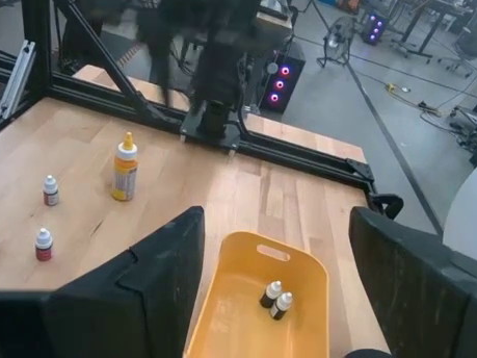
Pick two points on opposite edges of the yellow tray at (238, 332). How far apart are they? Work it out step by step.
True size ≈ 15.6 cm
Edges: (207, 295), (327, 295)
Apparent size = 327 - 207 = 120 px
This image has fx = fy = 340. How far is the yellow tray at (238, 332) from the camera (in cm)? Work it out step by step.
Distance = focal length · true size / apparent size = 340 · 15.6 / 120 = 44.2 cm
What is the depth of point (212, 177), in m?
0.646
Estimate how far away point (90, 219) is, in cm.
49.1
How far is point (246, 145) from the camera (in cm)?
73.7
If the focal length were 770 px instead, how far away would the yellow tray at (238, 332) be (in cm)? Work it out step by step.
Distance = focal length · true size / apparent size = 770 · 15.6 / 120 = 100.1 cm
